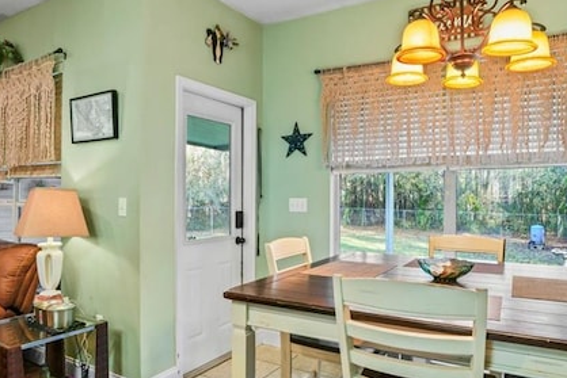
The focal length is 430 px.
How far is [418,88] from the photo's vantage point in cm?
310

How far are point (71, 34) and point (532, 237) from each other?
11.3 feet

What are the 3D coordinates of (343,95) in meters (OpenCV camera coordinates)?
(0.46, -0.73, 3.38)

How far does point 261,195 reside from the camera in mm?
3712

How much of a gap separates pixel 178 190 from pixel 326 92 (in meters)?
1.42

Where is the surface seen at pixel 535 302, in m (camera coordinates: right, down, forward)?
(0.92, 0.42, 1.63)

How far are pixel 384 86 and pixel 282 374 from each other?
215 centimetres

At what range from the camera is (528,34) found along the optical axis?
5.45 feet

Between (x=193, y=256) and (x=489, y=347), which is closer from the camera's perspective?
(x=489, y=347)

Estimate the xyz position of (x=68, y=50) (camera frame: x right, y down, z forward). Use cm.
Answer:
(-152, -98, 301)

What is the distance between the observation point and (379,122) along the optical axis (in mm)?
3247

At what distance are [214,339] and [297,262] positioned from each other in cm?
89

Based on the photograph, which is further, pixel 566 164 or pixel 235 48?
pixel 235 48

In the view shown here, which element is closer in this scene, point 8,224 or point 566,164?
point 566,164

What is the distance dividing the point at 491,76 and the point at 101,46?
256 cm

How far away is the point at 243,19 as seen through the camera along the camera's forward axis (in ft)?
11.7

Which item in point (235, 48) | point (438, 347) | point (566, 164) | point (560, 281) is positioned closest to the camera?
point (438, 347)

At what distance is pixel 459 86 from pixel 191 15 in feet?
6.12

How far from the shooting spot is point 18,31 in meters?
3.44

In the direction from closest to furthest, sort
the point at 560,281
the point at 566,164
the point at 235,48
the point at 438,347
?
the point at 438,347 → the point at 560,281 → the point at 566,164 → the point at 235,48

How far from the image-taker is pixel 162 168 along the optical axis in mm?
2756

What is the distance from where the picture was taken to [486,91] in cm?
288

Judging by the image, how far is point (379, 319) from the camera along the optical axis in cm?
153
